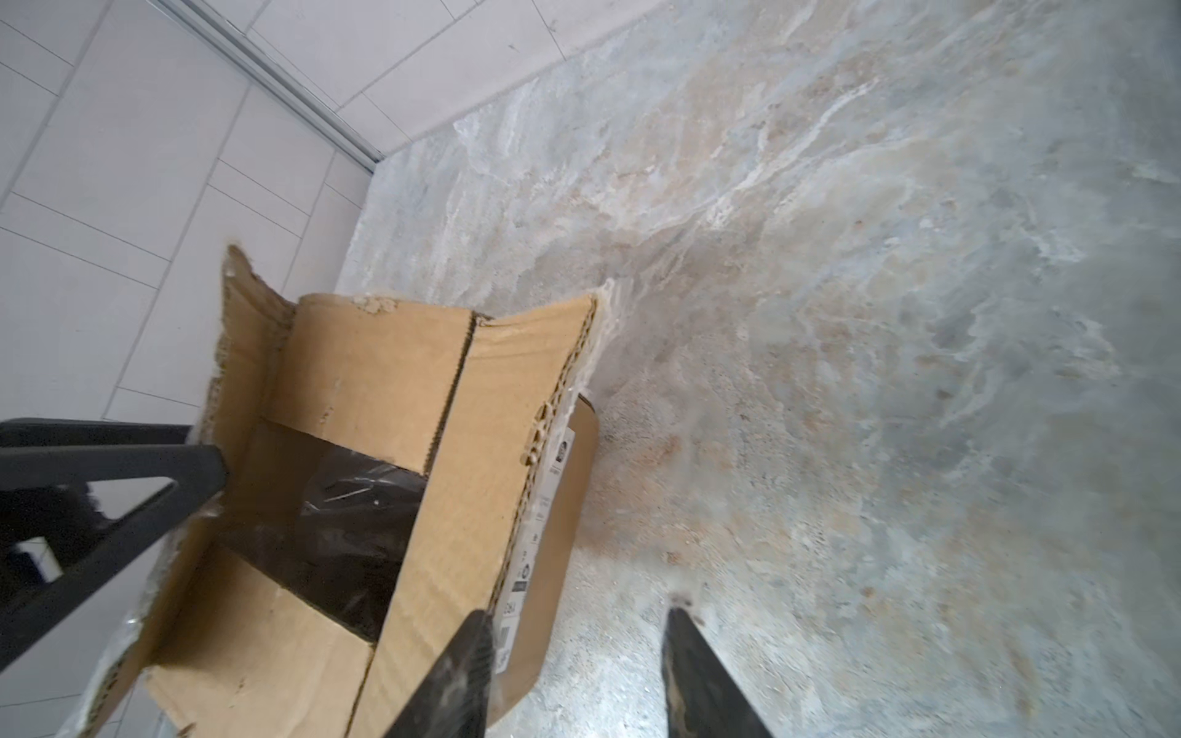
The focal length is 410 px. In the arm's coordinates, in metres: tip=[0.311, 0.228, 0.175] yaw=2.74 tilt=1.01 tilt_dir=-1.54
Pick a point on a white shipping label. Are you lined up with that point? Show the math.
White shipping label: pixel (535, 521)
Spot straight below the gripper: (737, 608)
Gap right in the picture: about -0.027 m
Gap up in the picture: about 0.029 m
Picture right, in the arm's axes = (cos(yaw), sin(yaw)) = (cos(2.74), sin(2.74)) = (-0.920, 0.391)
Picture up, in the arm's axes = (-sin(yaw), cos(yaw)) = (-0.391, -0.920)
Move = gap right * picture right + gap up * picture up = -0.027 * (-0.920, 0.391) + 0.029 * (-0.391, -0.920) = (0.014, -0.037) m
Target = tip + move = (0.311, 0.228) + (0.014, -0.037) = (0.325, 0.191) m
Length of the move = sqrt(0.014^2 + (-0.037)^2) = 0.040 m
Lined up (within 0.02 m)? 0.040 >= 0.02, so no
